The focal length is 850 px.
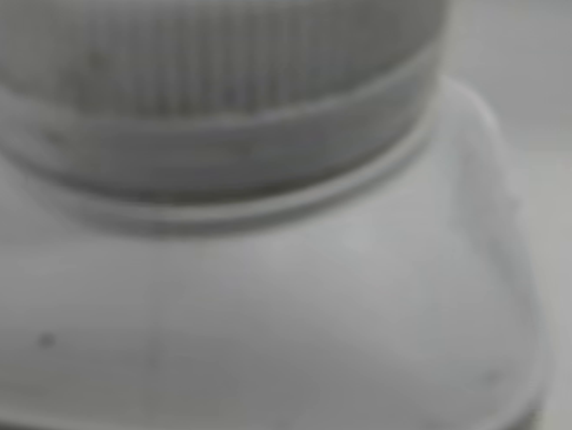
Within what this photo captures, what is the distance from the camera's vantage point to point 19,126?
242mm

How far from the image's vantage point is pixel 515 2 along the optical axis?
30.6 cm

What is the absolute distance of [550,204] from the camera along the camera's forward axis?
21.7cm

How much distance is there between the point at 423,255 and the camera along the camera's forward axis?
0.665ft

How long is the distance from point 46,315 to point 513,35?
18.2 centimetres

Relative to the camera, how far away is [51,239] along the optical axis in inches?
7.94

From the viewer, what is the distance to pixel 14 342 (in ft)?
0.57

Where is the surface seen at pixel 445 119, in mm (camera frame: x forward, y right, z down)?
(249, 45, -27)

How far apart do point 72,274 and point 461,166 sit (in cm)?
10.5

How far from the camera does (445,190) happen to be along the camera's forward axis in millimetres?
222

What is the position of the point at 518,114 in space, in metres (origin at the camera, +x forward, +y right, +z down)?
(0.250, 0.065, -0.029)

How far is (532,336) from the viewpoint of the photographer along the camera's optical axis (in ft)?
0.60

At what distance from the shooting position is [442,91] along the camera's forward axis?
0.26 metres

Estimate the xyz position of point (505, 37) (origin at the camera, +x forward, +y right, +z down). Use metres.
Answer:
(0.286, 0.071, -0.058)
